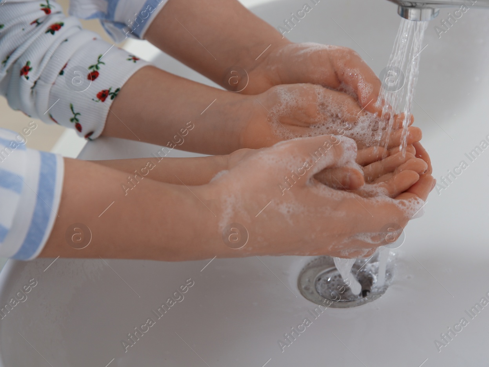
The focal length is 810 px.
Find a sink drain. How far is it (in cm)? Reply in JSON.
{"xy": [336, 288], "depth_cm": 55.9}
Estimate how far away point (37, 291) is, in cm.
45.9
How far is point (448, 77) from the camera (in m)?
0.637
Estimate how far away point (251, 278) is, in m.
0.556
